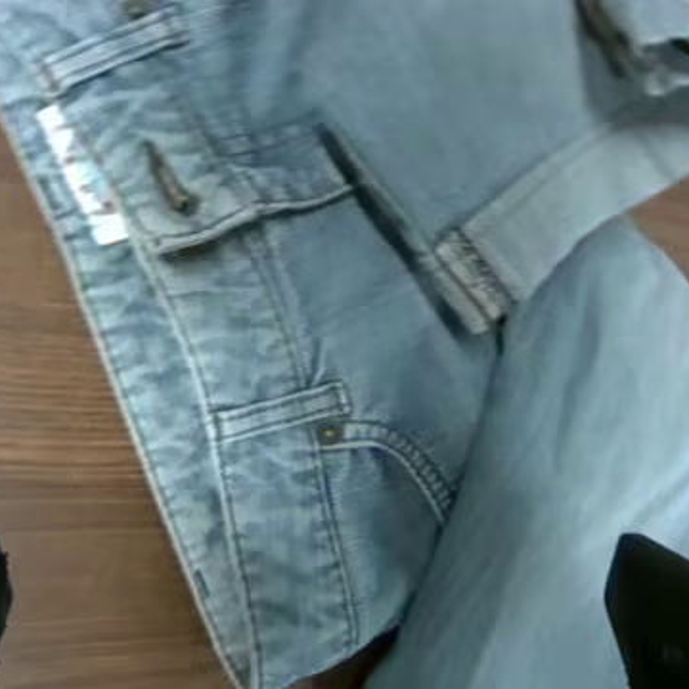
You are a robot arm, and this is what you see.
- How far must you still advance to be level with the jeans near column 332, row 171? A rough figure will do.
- 18 centimeters
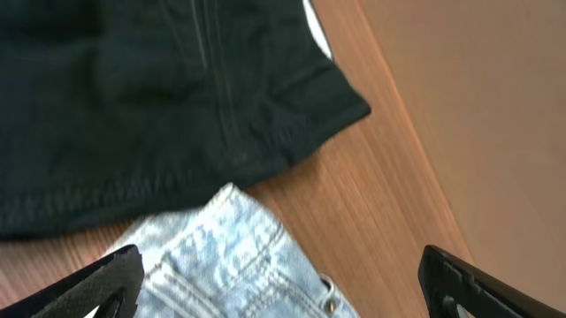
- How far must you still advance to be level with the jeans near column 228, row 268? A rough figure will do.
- 5 centimeters
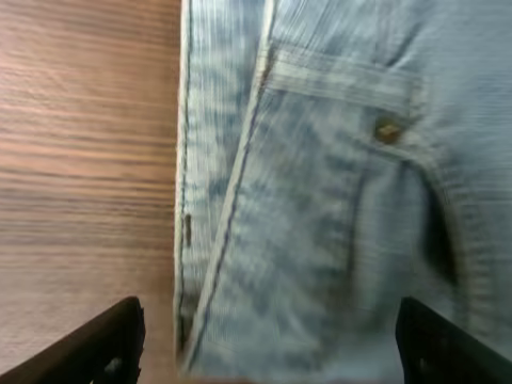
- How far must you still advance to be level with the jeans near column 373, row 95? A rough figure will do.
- 5 centimeters
